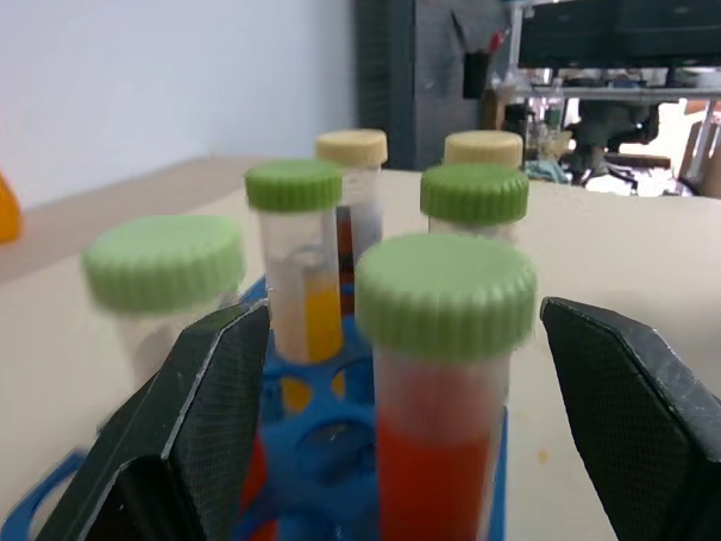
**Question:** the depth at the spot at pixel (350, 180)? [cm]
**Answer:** 22.1 centimetres

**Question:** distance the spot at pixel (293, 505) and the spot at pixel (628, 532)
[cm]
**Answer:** 8.6 centimetres

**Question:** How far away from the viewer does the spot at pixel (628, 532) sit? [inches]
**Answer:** 2.7 inches

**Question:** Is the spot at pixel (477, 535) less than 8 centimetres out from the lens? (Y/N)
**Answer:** N

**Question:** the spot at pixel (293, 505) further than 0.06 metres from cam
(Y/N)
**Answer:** Y

